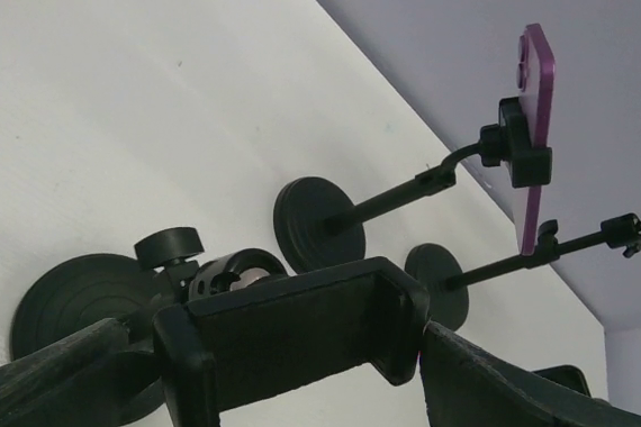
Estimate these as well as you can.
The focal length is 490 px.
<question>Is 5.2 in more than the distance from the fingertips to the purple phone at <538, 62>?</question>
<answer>no</answer>
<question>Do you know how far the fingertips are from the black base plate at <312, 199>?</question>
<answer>337 mm</answer>
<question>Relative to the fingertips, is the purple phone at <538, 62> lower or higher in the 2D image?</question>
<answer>higher</answer>
